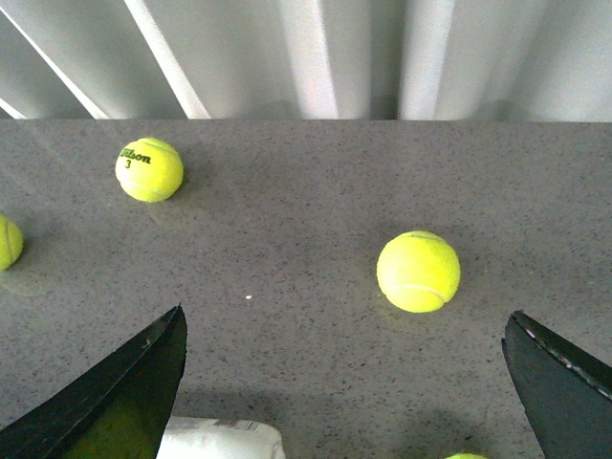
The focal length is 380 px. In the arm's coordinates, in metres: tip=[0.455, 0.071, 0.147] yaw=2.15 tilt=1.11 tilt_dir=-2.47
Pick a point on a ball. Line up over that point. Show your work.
Ball: pixel (417, 268)
Going straight down, the gripper lands at: (367, 427)
Error right in the image: about 0.048 m
Error up in the image: about 0.106 m
Image right, in the arm's axes = (cos(yaw), sin(yaw)) = (cos(2.15), sin(2.15)) = (-0.547, 0.837)
Image up, in the arm's axes = (-sin(yaw), cos(yaw)) = (-0.837, -0.547)
Move = error right * image right + error up * image up = 0.048 * (-0.547, 0.837) + 0.106 * (-0.837, -0.547) = (-0.115, -0.018) m
Goal = tip + move = (0.455, 0.071) + (-0.115, -0.018) = (0.340, 0.053) m
Distance to move = sqrt((-0.115)^2 + (-0.018)^2) = 0.116 m
Lined up to begin with (within 0.02 m)? 0.116 >= 0.02, so no
